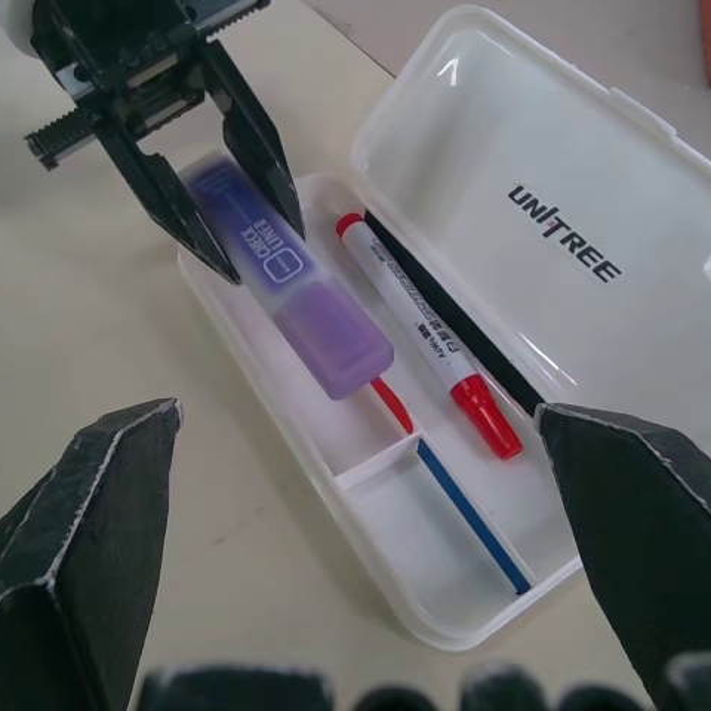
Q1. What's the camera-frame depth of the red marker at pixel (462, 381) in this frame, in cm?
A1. 21.9

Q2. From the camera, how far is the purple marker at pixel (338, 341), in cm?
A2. 19.0

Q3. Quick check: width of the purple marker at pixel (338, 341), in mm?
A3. 24

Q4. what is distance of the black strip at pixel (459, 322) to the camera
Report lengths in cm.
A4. 23.7

